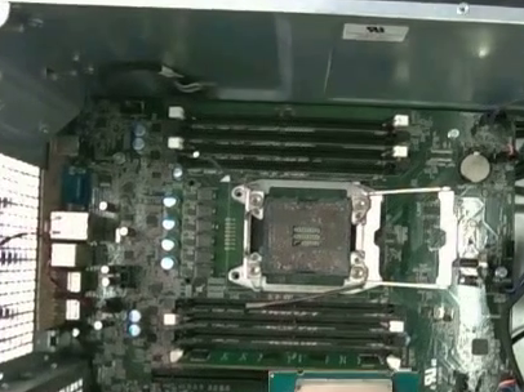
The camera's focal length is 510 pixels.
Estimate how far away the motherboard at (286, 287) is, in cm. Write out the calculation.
Actual size: about 28.7 cm
Edge pixels: (82, 298), (508, 277)
Size in pixels = sqrt((508 - 82)^2 + (298 - 277)^2) = 427 px
Distance = focal length * actual size / size in pixels = 510 * 28.7 / 427 = 34.3 cm
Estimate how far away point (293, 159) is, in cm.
34.9
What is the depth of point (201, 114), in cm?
34.5
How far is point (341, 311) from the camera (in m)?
0.346
